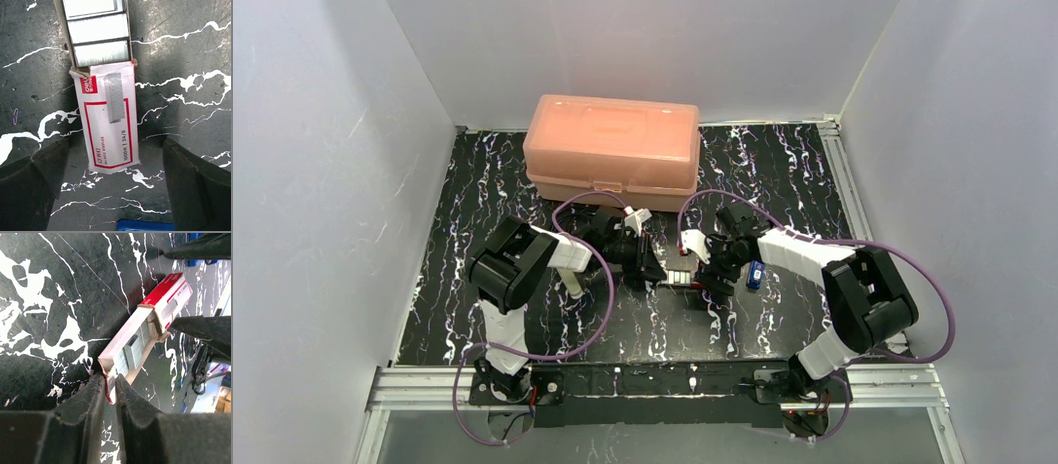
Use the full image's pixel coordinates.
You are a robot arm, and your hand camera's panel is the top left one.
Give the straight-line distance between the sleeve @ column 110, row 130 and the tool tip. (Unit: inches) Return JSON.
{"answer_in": 1.1}
